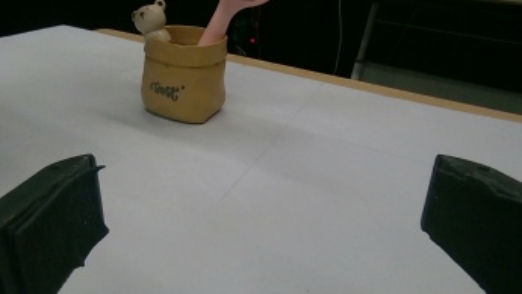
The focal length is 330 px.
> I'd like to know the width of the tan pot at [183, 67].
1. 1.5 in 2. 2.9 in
2. 2.9 in
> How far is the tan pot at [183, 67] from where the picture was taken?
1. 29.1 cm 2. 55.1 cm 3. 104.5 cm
1. 29.1 cm
